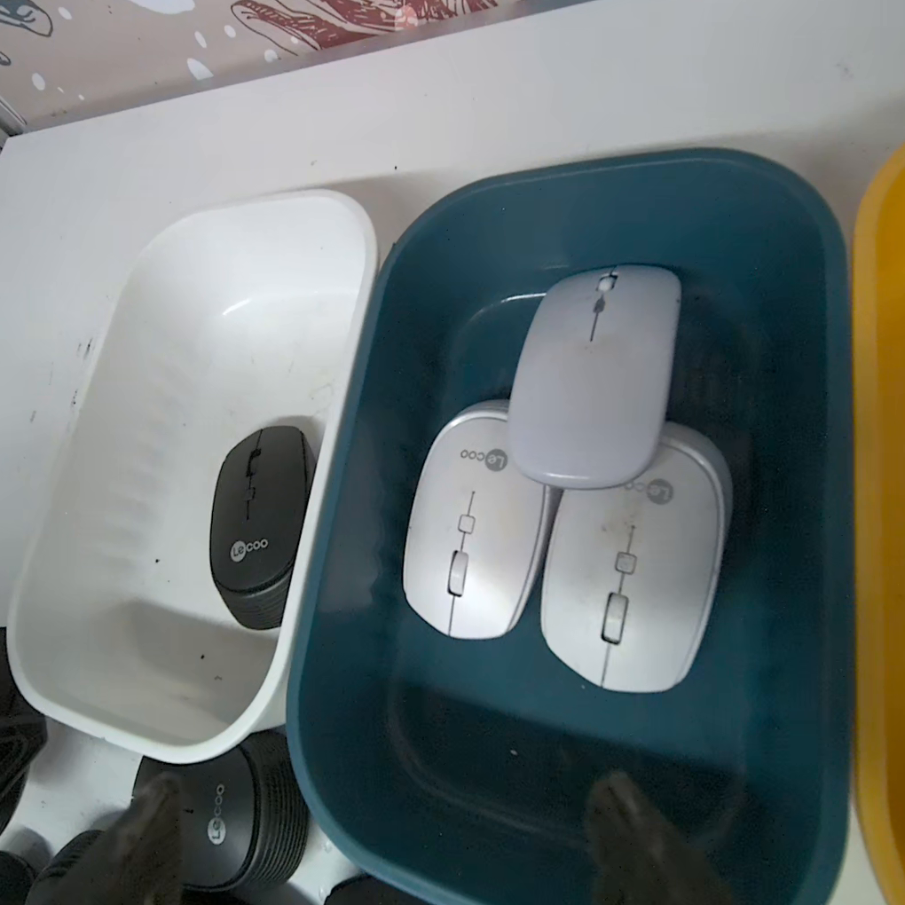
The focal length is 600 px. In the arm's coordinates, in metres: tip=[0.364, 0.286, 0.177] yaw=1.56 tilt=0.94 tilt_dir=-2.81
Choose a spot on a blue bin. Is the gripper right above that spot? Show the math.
Blue bin: pixel (454, 742)
Going straight down, the gripper lands at: (564, 770)
Error right in the picture ≈ -0.043 m
Error up in the picture ≈ 0.009 m
Picture right, in the arm's axes = (cos(yaw), sin(yaw)) = (cos(1.56), sin(1.56)) = (0.011, 1.000)
Picture up, in the arm's axes = (-sin(yaw), cos(yaw)) = (-1.000, 0.011)
Move = error right × picture right + error up × picture up = -0.043 × (0.011, 1.000) + 0.009 × (-1.000, 0.011) = (-0.009, -0.043) m
New position = tip + move = (0.364, 0.286) + (-0.009, -0.043) = (0.355, 0.243) m
Distance to move = √((-0.009)² + (-0.043)²) = 0.044 m
Lined up (within 0.02 m)? 0.044 ≥ 0.02, so no
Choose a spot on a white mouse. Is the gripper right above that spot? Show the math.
White mouse: pixel (637, 538)
Going straight down, the gripper lands at: (564, 770)
Error right in the picture ≈ 0.038 m
Error up in the picture ≈ 0.072 m
Picture right, in the arm's axes = (cos(yaw), sin(yaw)) = (cos(1.56), sin(1.56)) = (0.011, 1.000)
Picture up, in the arm's axes = (-sin(yaw), cos(yaw)) = (-1.000, 0.011)
Move = error right × picture right + error up × picture up = 0.038 × (0.011, 1.000) + 0.072 × (-1.000, 0.011) = (-0.072, 0.039) m
New position = tip + move = (0.364, 0.286) + (-0.072, 0.039) = (0.292, 0.325) m
Distance to move = √((-0.072)² + 0.039²) = 0.082 m
Lined up (within 0.02 m)? 0.082 ≥ 0.02, so no
